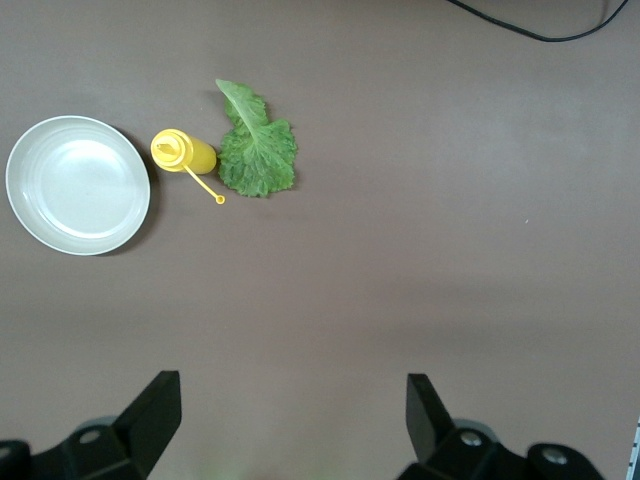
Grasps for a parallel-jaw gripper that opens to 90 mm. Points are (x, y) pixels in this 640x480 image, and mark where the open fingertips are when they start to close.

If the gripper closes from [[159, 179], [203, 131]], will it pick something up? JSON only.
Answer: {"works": true}

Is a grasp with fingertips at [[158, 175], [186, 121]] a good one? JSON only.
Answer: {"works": true}

